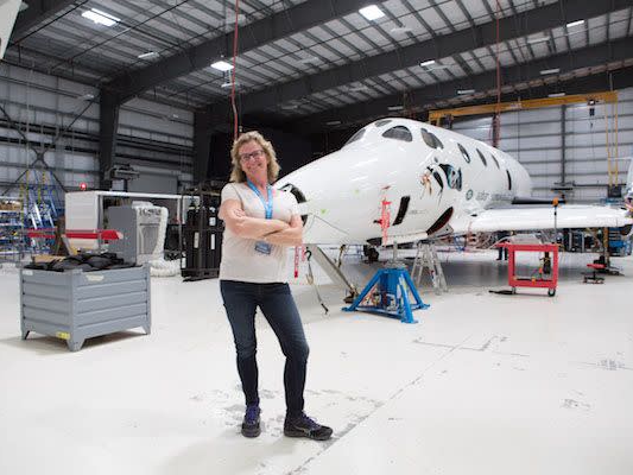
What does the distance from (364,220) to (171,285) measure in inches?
202

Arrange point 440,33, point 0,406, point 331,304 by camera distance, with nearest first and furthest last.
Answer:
point 0,406
point 331,304
point 440,33

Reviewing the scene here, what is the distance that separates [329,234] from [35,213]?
17.9m

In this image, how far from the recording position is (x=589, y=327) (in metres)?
5.74

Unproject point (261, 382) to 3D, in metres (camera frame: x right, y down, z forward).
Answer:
(-0.43, 1.15, 3.74)

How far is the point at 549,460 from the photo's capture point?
2.54 m

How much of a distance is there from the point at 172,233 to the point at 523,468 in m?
16.4

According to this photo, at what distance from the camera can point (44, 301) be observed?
4992 millimetres

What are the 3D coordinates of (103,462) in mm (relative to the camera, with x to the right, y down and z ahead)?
(-1126, 1192, 2512)

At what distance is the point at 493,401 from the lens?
3.35 m

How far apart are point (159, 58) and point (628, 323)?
67.5ft

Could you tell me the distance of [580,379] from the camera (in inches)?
151

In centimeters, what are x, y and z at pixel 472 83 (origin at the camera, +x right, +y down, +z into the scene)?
(829, -820, 2531)

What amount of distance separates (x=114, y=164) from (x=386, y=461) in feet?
85.2

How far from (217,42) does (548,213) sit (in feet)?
47.4

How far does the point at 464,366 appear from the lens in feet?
13.7

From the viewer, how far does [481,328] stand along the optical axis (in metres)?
5.72

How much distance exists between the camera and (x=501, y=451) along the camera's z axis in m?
2.64

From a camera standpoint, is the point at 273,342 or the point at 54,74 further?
the point at 54,74

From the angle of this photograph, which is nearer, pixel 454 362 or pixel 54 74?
pixel 454 362

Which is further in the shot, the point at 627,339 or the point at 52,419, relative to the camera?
the point at 627,339

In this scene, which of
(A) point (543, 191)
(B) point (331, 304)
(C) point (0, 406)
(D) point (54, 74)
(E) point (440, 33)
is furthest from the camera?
(A) point (543, 191)

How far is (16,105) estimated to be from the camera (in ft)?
73.4
